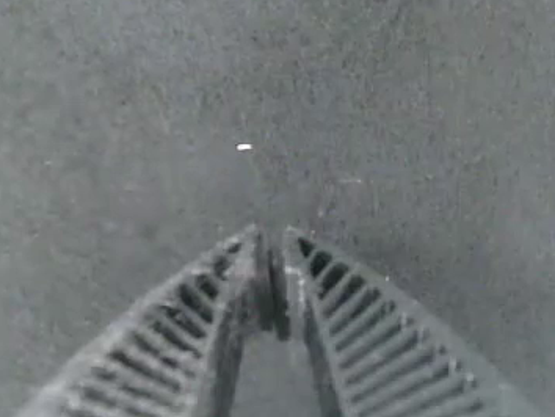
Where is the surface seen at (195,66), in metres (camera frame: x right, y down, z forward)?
(-0.017, -0.029, 0.143)

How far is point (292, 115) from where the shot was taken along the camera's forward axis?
0.145m

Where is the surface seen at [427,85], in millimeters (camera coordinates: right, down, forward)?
(32, -26, 148)

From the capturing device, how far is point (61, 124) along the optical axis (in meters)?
0.142

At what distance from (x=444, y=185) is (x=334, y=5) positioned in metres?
0.044

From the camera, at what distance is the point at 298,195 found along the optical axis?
0.146 meters

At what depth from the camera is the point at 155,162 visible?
5.64 inches

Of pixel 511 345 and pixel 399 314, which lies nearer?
pixel 399 314

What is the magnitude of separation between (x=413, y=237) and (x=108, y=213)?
0.062 m

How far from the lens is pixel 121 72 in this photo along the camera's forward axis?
0.466ft

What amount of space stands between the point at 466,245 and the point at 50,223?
0.084 metres

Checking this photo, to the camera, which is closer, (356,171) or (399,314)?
(399,314)

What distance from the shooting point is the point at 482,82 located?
149 mm

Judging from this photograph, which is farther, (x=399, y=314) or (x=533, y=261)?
(x=533, y=261)

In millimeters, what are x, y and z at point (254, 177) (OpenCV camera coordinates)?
(-5, -6, 145)

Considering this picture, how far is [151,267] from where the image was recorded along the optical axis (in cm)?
14.4

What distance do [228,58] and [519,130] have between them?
64mm

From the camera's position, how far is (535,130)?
0.150 meters

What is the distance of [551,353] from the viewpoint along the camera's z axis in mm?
153

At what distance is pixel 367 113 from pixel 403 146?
1.0 centimetres

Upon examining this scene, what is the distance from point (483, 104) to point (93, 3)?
0.083m
